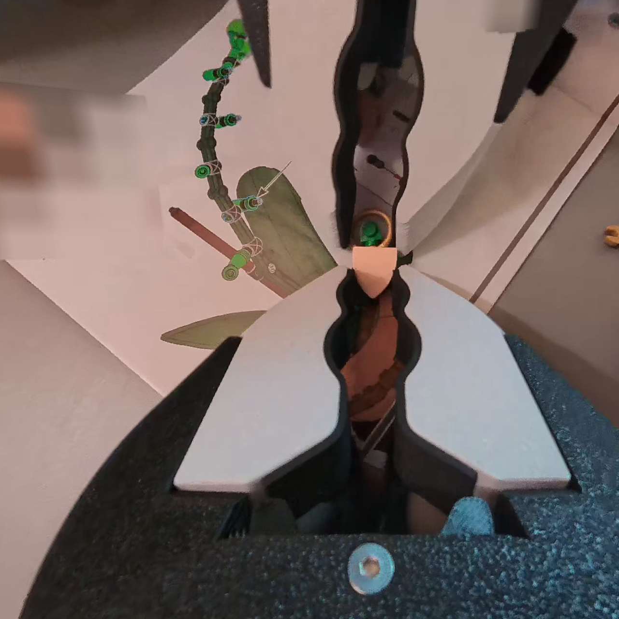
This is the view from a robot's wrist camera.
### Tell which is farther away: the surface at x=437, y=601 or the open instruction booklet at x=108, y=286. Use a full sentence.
Looking at the surface at x=437, y=601 and the open instruction booklet at x=108, y=286, the one further back is the open instruction booklet at x=108, y=286.

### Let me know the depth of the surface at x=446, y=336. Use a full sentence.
The surface at x=446, y=336 lies at roughly 9.0 centimetres from the camera.

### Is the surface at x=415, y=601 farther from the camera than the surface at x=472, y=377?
no

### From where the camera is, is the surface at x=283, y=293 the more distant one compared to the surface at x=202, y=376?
yes

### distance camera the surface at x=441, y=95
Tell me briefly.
The depth at the surface at x=441, y=95 is 10.2 centimetres.

